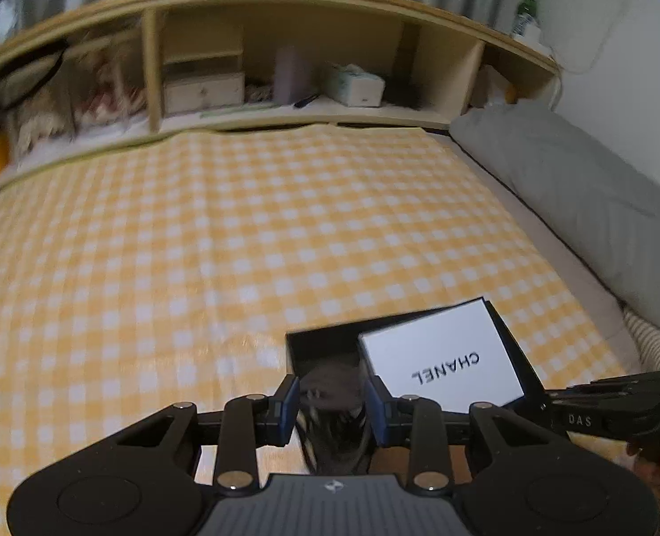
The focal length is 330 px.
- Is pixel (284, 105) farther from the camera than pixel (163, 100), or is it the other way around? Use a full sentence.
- Depth comparison of pixel (284, 105) and pixel (163, 100): the farther is pixel (284, 105).
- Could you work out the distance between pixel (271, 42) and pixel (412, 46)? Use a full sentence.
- The real-world distance between pixel (271, 42) and pixel (412, 46) is approximately 39.8 cm.
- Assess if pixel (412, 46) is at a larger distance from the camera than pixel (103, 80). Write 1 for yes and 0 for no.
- 1
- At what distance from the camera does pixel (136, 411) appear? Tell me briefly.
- Pixel (136, 411) lies at roughly 22.7 cm from the camera.
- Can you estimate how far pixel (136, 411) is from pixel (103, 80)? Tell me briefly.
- Pixel (103, 80) and pixel (136, 411) sit about 61.5 cm from each other.
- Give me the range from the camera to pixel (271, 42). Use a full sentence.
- The estimated depth of pixel (271, 42) from the camera is 64.9 cm.
